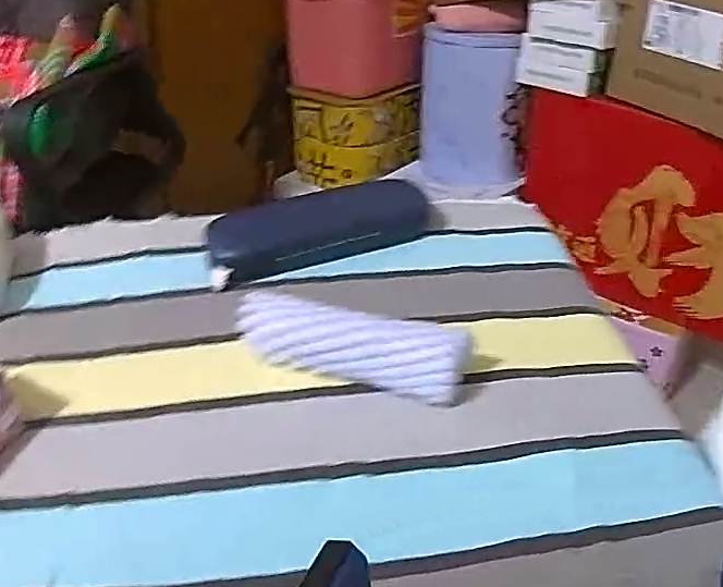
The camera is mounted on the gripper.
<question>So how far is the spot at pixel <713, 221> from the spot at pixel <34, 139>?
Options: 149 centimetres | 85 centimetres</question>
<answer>85 centimetres</answer>
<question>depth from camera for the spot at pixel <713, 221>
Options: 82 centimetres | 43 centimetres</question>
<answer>82 centimetres</answer>
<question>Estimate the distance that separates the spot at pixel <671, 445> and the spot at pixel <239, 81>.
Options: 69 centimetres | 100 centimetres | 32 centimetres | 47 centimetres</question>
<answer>100 centimetres</answer>
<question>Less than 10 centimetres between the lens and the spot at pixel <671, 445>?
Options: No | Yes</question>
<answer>No</answer>
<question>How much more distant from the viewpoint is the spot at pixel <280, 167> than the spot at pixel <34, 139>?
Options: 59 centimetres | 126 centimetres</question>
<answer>59 centimetres</answer>
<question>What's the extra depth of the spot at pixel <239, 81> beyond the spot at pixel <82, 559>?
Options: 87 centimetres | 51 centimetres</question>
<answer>87 centimetres</answer>
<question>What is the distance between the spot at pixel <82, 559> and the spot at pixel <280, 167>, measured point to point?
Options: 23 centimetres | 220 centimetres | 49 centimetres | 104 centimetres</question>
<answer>104 centimetres</answer>
